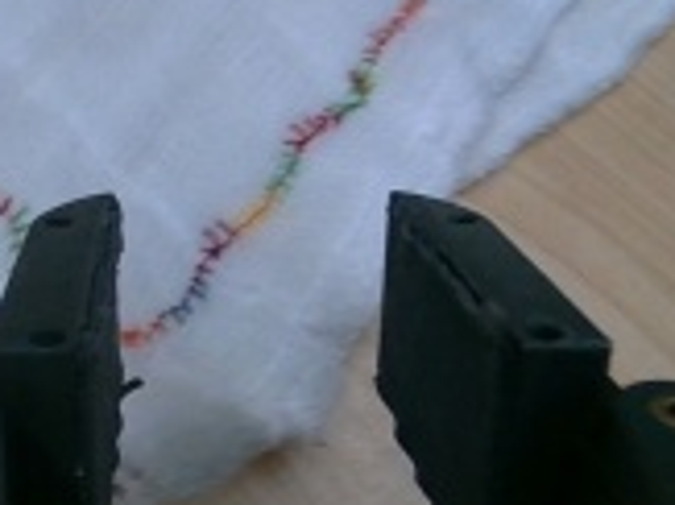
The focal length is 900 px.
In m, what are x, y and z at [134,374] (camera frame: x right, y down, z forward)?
(-0.033, 0.020, 0.145)

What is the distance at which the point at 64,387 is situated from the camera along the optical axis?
70 millimetres

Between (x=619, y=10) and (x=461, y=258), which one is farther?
(x=619, y=10)

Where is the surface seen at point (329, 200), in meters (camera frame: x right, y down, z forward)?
(-0.002, -0.010, 0.170)

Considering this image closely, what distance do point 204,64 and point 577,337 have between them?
0.118 metres

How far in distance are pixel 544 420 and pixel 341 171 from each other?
0.101 meters

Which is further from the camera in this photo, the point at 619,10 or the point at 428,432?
the point at 619,10

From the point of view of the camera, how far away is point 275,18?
18.8cm

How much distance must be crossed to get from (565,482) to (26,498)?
0.044 meters

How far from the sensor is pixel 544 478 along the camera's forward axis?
0.079 m

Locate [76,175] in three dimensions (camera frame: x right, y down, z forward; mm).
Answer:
(-47, -14, 156)

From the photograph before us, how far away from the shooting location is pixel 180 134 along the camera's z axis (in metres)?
0.166

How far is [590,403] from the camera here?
0.252ft

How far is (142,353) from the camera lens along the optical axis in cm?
14.6

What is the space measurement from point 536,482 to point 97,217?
5.0 centimetres

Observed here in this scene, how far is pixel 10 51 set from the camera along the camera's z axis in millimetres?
165

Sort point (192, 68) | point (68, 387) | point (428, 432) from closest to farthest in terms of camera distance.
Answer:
point (68, 387)
point (428, 432)
point (192, 68)

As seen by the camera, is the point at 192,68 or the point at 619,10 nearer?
the point at 192,68

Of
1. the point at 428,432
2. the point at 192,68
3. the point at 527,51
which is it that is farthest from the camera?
the point at 527,51

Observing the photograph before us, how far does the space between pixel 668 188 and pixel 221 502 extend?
11.5 cm

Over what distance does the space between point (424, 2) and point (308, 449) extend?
10.5cm

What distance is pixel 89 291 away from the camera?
0.260ft

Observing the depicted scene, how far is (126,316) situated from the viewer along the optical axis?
0.148 metres
